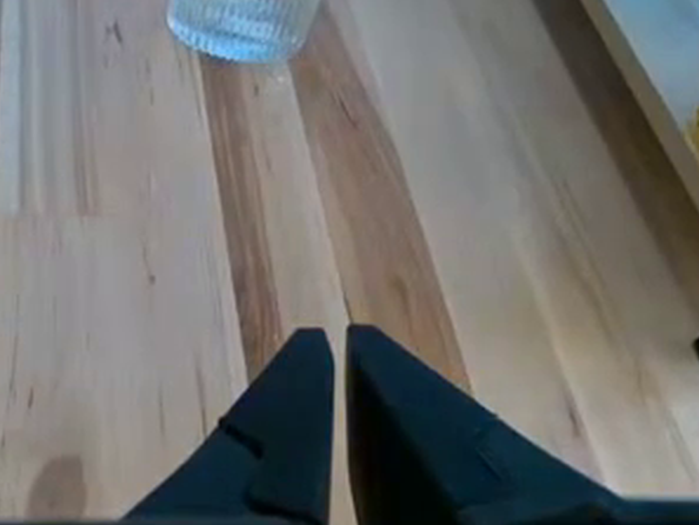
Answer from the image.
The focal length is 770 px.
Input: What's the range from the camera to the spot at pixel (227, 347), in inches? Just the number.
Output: 10.8
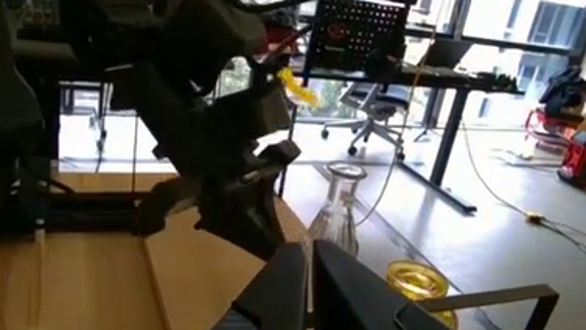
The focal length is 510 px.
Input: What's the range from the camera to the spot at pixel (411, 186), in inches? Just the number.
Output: 135.7
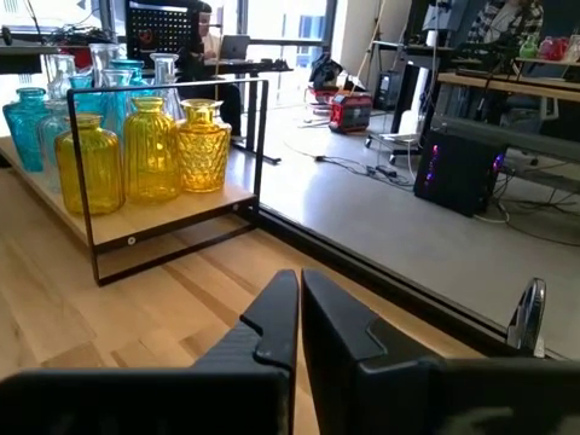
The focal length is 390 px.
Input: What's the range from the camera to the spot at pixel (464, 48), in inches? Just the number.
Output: 115.6
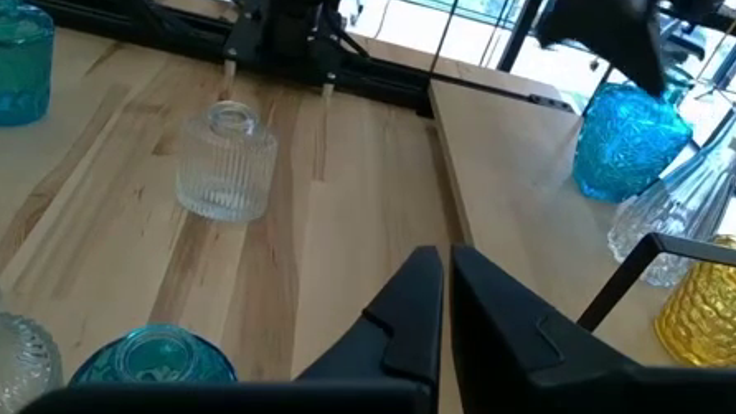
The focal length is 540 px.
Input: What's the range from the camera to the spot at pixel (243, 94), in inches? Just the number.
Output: 21.7
